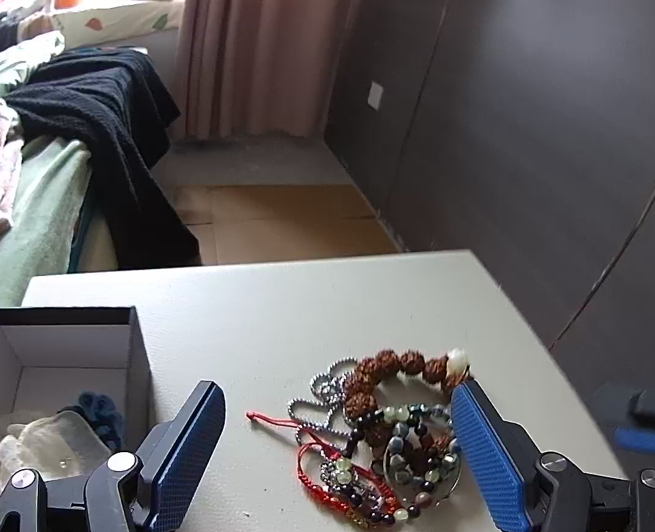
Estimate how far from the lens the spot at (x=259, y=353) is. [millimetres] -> 249 millimeters
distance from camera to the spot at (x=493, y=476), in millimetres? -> 75 millimeters
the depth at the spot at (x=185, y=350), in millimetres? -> 238 millimeters
